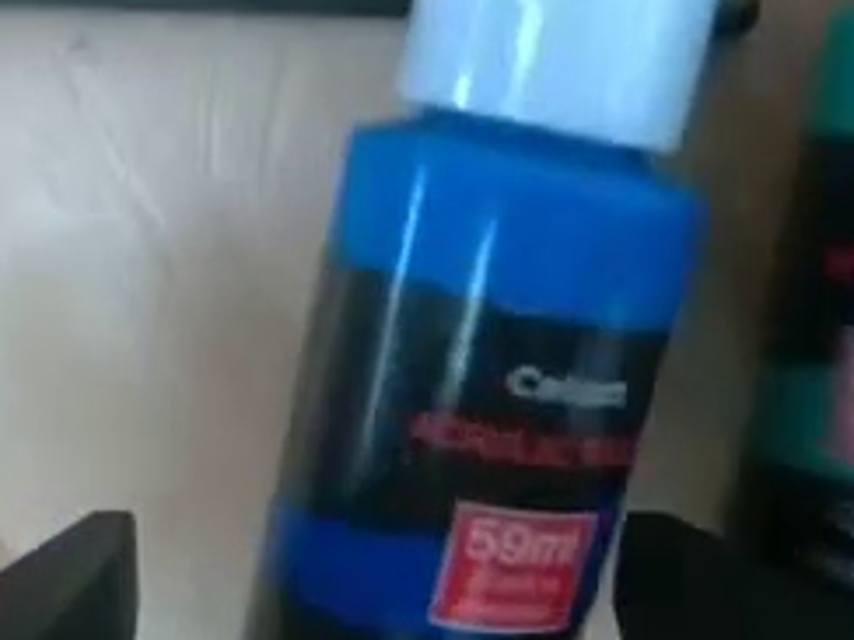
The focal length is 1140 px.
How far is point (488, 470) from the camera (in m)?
0.10
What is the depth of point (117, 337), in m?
0.13
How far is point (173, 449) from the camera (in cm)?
13.5
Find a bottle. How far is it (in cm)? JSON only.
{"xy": [512, 236], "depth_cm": 9.2}
